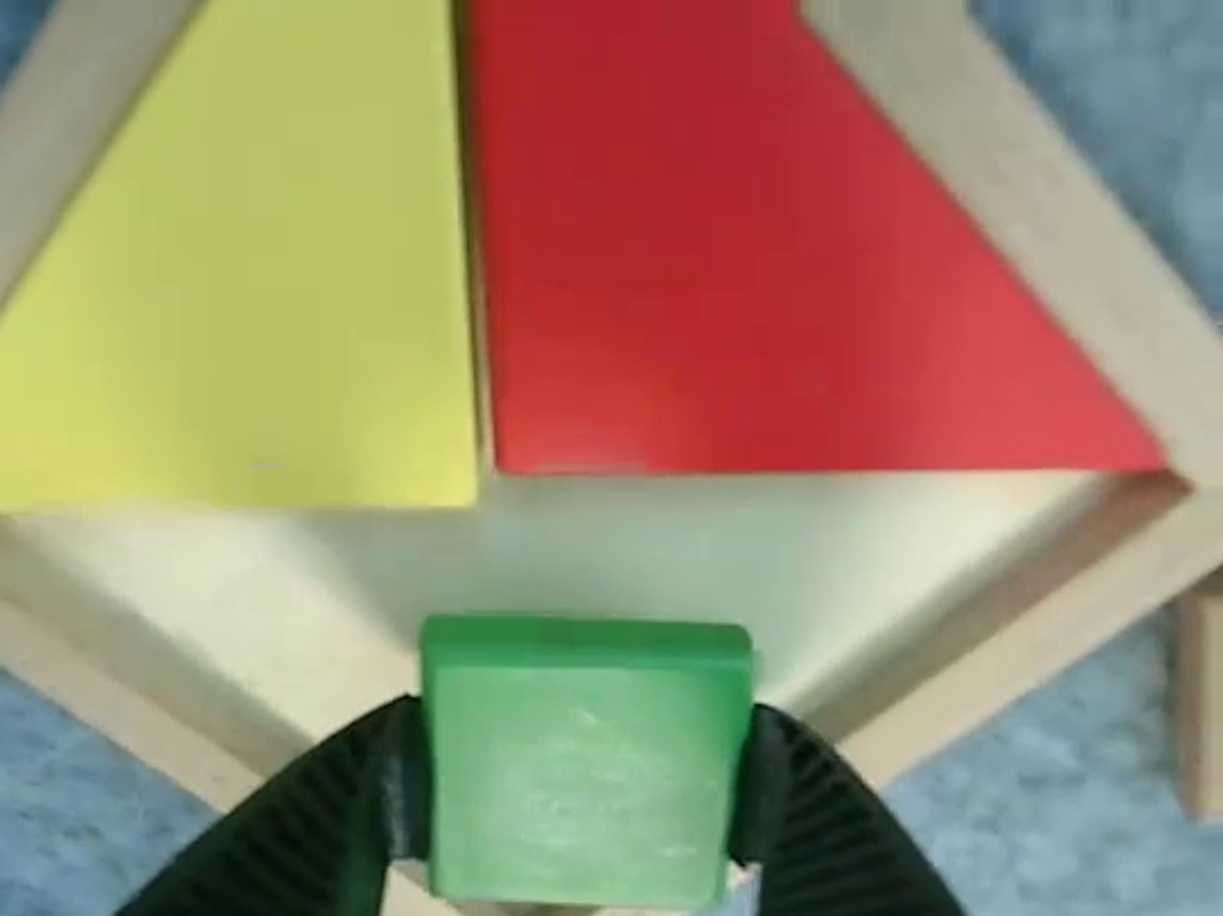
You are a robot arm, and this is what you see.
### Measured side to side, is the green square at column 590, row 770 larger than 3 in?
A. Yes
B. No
B

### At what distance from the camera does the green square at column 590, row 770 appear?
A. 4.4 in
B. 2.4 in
A

